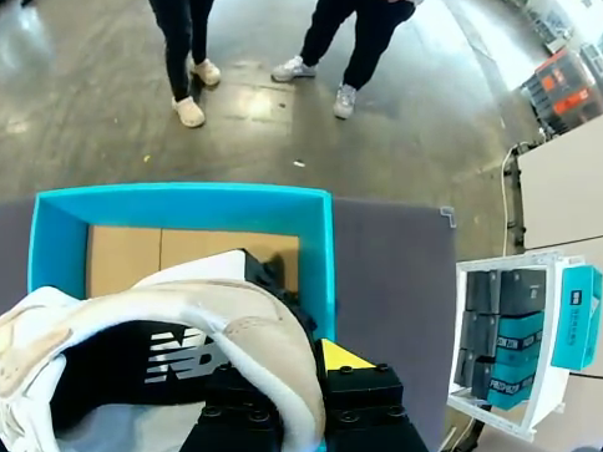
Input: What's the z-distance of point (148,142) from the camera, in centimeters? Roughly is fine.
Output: 116 cm
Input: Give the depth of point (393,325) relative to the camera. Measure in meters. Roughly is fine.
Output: 0.41 m
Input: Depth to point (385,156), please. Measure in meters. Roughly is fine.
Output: 1.42 m
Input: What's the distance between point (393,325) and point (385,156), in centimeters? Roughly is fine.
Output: 121 cm
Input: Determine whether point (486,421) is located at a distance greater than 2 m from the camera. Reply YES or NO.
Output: NO
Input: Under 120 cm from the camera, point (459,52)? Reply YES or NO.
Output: NO
